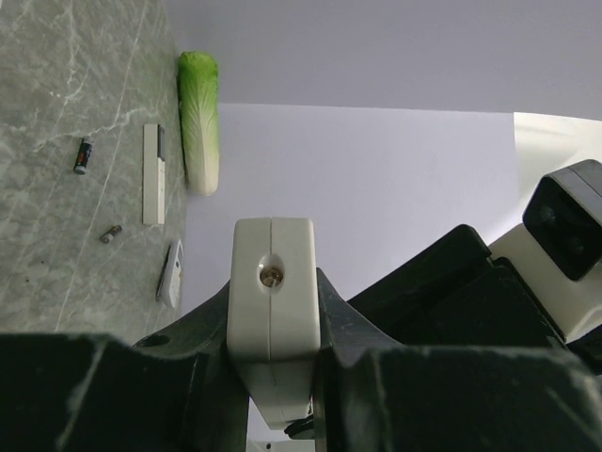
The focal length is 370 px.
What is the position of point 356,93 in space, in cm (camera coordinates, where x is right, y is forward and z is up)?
(14.7, 94.2, 34.5)

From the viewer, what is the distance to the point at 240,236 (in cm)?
8.8

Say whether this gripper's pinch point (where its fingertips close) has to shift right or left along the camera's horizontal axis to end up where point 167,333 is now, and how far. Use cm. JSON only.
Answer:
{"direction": "left", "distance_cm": 2.3}

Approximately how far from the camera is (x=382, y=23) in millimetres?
732

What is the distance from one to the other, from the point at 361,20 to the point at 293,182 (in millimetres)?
385

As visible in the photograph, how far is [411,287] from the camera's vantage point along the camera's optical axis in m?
0.191

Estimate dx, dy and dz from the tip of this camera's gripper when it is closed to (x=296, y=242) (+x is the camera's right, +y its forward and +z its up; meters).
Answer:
(0.005, -0.063, 0.014)

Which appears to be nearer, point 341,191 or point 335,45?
point 335,45

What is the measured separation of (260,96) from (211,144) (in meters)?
0.230

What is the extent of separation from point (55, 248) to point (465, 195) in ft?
3.031

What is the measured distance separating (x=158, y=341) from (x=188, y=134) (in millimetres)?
772

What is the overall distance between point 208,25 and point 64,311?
2.027ft

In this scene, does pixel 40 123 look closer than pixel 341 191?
Yes

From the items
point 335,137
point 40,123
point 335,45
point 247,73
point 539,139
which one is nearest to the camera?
point 40,123

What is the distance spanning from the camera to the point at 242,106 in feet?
3.167

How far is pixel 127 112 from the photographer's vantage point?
491mm

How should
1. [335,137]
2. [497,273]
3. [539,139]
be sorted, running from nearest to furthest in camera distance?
[497,273] → [335,137] → [539,139]

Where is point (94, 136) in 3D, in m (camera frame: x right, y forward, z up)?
(-0.225, 0.400, 0.101)

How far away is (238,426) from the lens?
102mm

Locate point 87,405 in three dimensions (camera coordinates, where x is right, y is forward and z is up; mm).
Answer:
(-20, 34, -16)

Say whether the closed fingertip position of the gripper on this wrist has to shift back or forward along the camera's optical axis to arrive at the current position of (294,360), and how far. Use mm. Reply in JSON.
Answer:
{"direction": "back", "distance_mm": 74}

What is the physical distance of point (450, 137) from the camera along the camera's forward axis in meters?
0.997

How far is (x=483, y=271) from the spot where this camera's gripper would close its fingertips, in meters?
0.109

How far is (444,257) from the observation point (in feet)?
0.627

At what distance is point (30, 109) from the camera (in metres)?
0.292

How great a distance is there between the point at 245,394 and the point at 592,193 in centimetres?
16.2

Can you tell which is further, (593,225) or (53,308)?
(53,308)
